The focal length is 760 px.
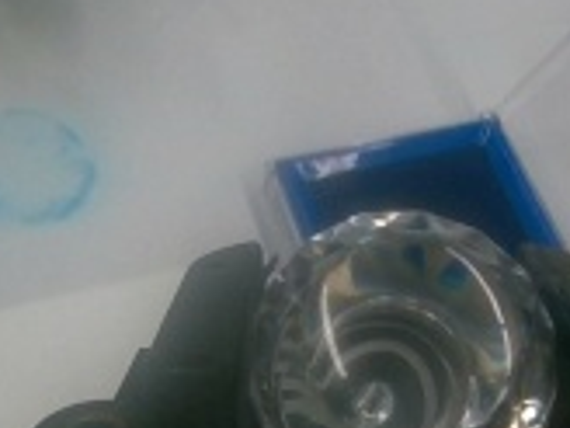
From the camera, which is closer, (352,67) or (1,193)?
(1,193)

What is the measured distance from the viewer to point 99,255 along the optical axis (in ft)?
0.800

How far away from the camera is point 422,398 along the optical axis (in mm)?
85

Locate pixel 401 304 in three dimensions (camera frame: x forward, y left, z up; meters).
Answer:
(0.089, -0.014, -0.011)

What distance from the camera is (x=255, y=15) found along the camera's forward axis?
0.305m

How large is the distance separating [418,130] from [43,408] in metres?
0.163

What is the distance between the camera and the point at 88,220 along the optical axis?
250mm

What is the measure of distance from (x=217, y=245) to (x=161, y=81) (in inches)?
2.75

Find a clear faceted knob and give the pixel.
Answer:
[401, 367]

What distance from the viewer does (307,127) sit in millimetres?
280

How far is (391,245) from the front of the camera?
90 millimetres

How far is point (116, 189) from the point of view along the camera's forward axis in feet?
0.844

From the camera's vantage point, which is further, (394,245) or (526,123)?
(526,123)

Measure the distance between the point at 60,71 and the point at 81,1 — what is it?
0.035m

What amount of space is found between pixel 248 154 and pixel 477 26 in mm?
119

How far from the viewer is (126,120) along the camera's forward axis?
0.273m

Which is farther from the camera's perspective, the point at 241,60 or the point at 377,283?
the point at 241,60

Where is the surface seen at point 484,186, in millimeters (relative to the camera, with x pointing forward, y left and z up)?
(258, -69, 9)
